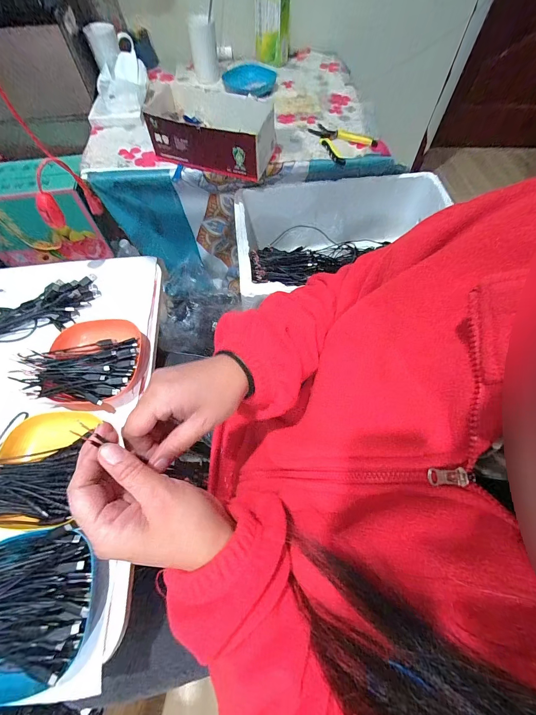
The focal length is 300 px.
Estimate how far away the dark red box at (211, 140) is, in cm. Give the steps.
Edge pixels: (143, 118), (275, 142)
Physical size parallel to the image plane ≈ 29.7 cm
Size in the image = √((275 − 143)² + (142 − 118)²) = 134 px
Distance from the camera = focal length × physical size / size in the image = 300 × 29.7 / 134 = 66.5 cm
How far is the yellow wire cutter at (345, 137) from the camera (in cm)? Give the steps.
Edge pixels: (307, 128), (377, 146)
Physical size parallel to the image plane ≈ 17.2 cm
Size in the image = √((377 − 307)² + (146 − 128)²) = 72 px
Distance from the camera = focal length × physical size / size in the image = 300 × 17.2 / 72 = 71.7 cm
